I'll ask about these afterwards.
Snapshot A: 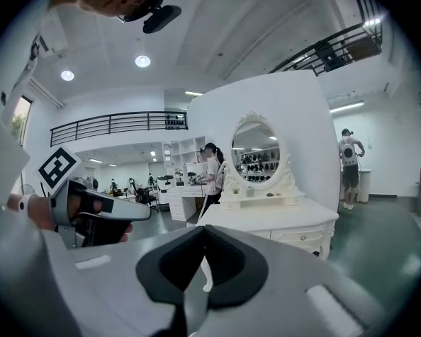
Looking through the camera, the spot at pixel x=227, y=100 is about 1.87 m away.
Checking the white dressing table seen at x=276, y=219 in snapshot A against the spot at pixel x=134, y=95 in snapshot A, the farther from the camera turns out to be the spot at pixel x=134, y=95 in snapshot A.
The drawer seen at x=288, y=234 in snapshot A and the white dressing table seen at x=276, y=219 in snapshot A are 0.13 m apart.
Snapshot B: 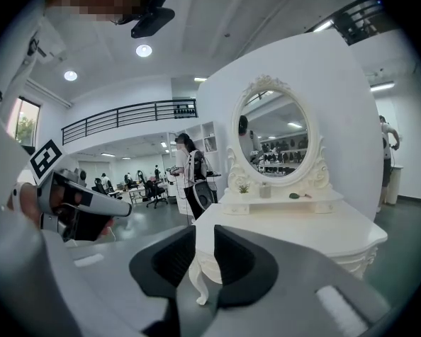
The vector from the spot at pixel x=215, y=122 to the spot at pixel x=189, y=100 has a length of 2.82 m.
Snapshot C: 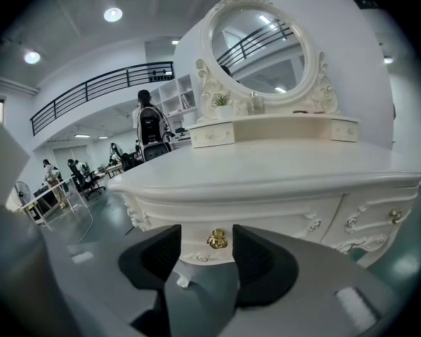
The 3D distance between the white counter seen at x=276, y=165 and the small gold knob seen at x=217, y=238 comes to 0.14 m.
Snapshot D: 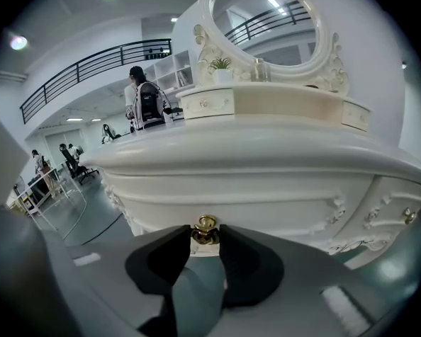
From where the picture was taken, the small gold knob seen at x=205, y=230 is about 0.10 m away.
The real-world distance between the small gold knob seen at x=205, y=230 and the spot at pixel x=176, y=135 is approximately 0.09 m.
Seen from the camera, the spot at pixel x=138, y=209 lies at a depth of 0.12 m.
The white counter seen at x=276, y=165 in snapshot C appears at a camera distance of 0.15 m.
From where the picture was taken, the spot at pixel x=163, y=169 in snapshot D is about 0.07 m away.
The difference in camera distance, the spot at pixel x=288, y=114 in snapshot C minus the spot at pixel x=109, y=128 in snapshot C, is -3.02 m.
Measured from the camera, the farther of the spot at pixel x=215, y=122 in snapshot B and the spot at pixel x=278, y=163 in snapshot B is the spot at pixel x=215, y=122 in snapshot B.
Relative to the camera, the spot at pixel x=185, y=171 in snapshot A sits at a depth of 2.69 m.
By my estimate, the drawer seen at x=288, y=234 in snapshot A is 0.51 m from the camera.
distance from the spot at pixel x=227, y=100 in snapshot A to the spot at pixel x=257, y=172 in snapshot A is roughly 1.61 m
